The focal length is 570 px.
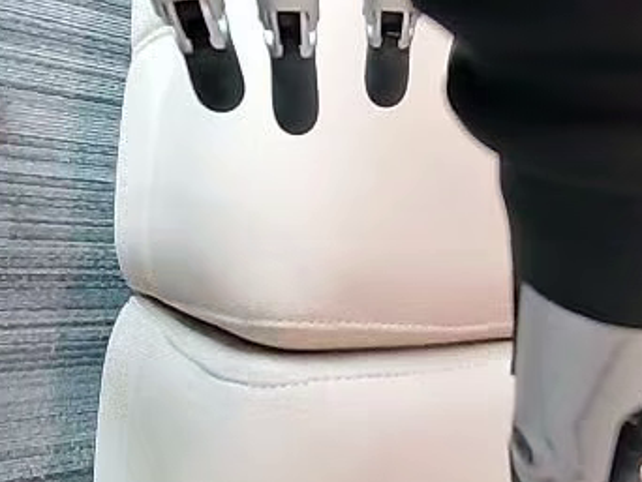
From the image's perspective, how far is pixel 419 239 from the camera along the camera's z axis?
0.309 m

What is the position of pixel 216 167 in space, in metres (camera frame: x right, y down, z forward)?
(-0.054, -0.039, 0.305)

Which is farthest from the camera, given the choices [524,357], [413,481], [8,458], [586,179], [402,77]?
[8,458]

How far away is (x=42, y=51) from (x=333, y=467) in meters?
0.516

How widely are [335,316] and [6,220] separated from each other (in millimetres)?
419

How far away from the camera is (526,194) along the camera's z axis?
0.061m

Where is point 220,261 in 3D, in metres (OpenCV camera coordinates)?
(-0.053, 0.010, 0.309)

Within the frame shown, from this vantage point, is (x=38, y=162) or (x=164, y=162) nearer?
(x=164, y=162)

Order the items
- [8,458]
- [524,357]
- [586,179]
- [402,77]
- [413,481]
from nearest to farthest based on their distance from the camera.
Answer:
[586,179], [524,357], [402,77], [413,481], [8,458]

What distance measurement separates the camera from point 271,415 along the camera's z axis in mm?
296

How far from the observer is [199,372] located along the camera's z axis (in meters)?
0.332

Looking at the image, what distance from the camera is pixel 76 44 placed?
610mm

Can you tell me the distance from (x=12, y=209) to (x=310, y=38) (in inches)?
20.56

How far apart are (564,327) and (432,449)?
265 mm

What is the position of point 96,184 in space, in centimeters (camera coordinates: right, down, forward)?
(-23.1, -6.0, 61.7)

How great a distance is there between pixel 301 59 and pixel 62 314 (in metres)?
0.527

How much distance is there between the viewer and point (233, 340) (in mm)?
335

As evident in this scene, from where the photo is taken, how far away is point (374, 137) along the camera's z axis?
303 mm

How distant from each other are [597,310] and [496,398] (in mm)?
290

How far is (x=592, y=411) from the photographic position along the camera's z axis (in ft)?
0.224

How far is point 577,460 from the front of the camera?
74mm

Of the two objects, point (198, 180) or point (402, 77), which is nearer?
point (402, 77)

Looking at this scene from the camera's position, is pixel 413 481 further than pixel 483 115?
Yes
